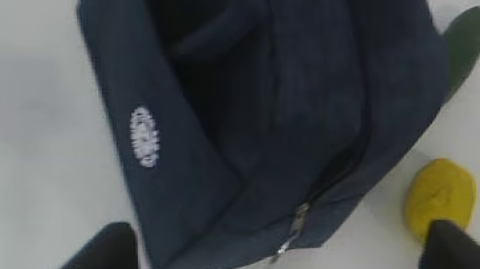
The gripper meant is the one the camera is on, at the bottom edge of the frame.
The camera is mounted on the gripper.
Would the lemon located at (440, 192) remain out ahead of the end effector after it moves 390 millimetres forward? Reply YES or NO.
NO.
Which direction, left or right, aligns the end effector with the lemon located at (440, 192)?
Right.
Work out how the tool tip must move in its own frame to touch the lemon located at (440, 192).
119 millimetres right, 157 millimetres down and 307 millimetres forward.
